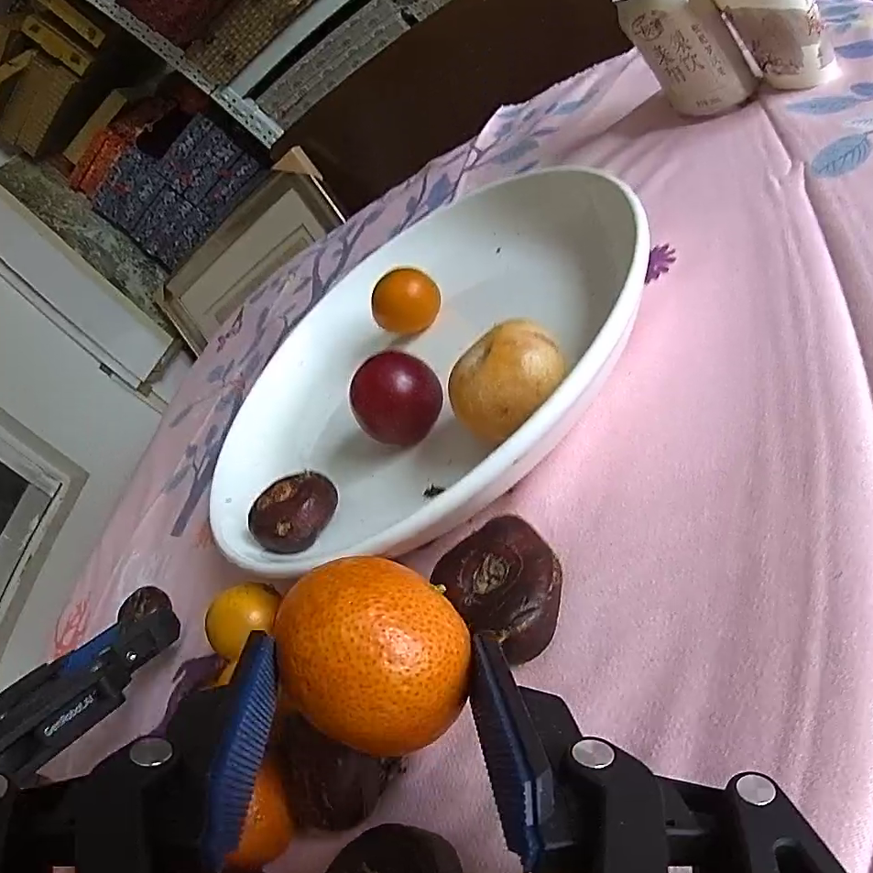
Q1. Can I get the width of the red fruit @ (394, 389)? Measure in cm.
A1. 3.9

Q2. Depth to the red fruit @ (394, 389), please. Measure in cm.
A2. 22.3

Q3. Looking at this photo, is the cloth @ (821, 518) or the dark chestnut @ (500, 575) farther from where the picture was taken?
A3. dark chestnut

